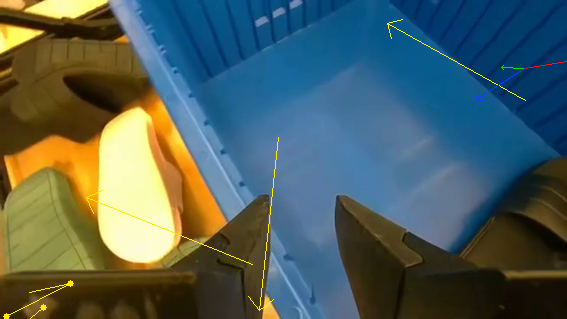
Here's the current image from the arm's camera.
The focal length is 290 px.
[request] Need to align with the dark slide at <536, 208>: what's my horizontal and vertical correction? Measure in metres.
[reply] Right: 0.276 m and down: 0.111 m
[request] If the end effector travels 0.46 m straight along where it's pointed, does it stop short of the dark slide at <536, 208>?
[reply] No
